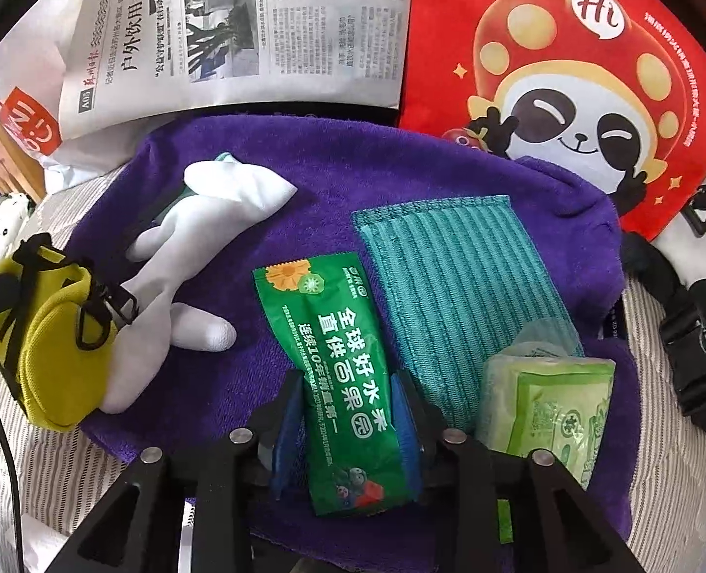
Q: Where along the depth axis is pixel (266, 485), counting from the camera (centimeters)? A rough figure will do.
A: 6
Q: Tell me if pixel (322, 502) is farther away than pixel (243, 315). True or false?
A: false
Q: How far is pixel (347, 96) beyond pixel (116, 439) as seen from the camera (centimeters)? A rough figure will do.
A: 9
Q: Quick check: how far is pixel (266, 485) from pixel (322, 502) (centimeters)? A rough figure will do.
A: 4
